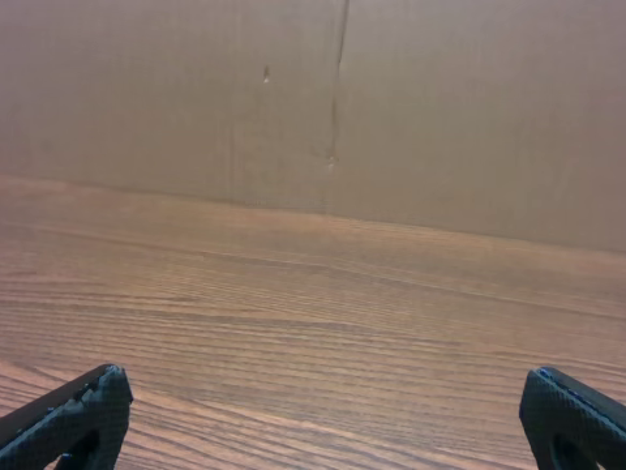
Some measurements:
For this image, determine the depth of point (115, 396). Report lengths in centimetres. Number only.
9.1
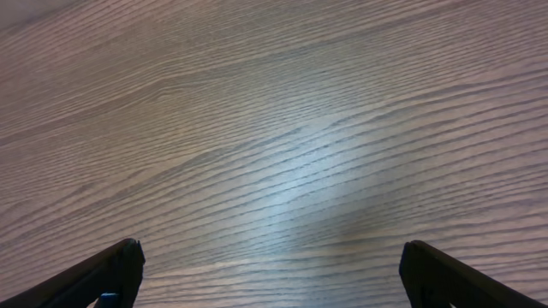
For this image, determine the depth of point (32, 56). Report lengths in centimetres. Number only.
38.4
